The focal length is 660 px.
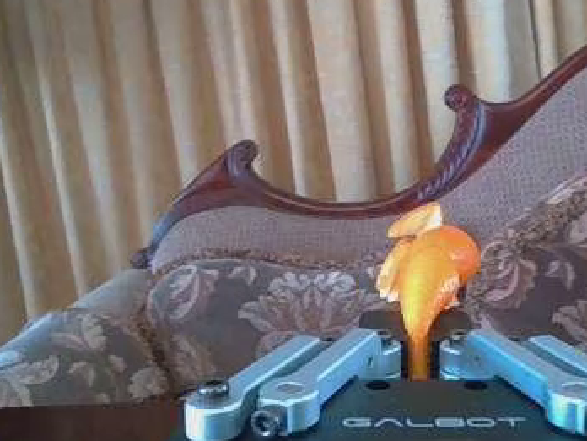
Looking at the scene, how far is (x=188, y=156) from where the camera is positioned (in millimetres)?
2331

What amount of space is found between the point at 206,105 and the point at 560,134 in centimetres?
124.0

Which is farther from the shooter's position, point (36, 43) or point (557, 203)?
point (36, 43)

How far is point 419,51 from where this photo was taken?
203.3cm

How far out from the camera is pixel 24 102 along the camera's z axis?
2434 millimetres

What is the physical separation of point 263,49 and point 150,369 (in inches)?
44.63

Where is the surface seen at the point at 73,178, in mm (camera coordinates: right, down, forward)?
(-763, -154, 2427)

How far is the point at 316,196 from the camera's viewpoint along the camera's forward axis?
7.326ft

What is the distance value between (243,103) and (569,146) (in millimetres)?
1137

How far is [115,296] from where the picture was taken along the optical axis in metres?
1.630

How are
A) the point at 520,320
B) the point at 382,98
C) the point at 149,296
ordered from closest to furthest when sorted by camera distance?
1. the point at 520,320
2. the point at 149,296
3. the point at 382,98

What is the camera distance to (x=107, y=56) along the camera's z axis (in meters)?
2.312

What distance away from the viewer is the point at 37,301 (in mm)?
2550

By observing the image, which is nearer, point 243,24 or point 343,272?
point 343,272

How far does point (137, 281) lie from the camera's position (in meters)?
1.731

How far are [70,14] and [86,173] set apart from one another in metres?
0.547

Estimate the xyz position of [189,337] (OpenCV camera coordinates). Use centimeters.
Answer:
(-21.6, 24.7, 147.8)

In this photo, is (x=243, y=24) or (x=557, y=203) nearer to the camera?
(x=557, y=203)

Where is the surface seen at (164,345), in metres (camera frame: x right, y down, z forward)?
(-0.273, 0.267, 1.498)

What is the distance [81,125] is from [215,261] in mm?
1109

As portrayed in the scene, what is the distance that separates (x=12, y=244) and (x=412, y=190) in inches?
62.98

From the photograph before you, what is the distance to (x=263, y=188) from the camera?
1.719 metres

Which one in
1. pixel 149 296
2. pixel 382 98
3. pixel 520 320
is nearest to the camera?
pixel 520 320
